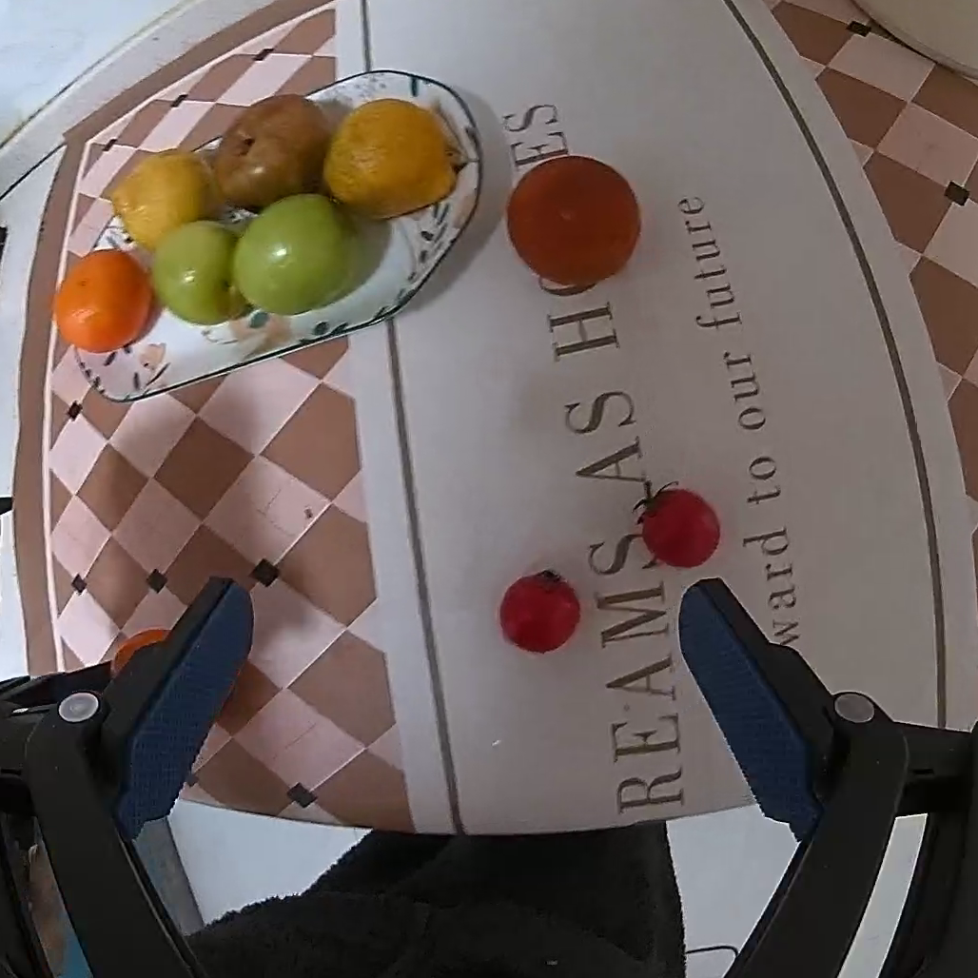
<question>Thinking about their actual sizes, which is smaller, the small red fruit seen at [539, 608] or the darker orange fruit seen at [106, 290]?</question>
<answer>the small red fruit</answer>
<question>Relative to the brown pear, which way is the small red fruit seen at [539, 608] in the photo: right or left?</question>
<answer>right</answer>
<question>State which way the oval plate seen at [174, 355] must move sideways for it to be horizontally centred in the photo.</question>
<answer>right</answer>
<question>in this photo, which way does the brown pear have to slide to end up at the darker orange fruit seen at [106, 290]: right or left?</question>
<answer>left</answer>
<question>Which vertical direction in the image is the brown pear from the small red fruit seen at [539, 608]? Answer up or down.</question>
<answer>up</answer>
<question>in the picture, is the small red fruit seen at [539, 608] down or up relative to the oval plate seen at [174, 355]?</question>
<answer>down</answer>
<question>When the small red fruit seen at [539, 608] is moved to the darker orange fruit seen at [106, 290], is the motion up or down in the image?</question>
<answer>up</answer>
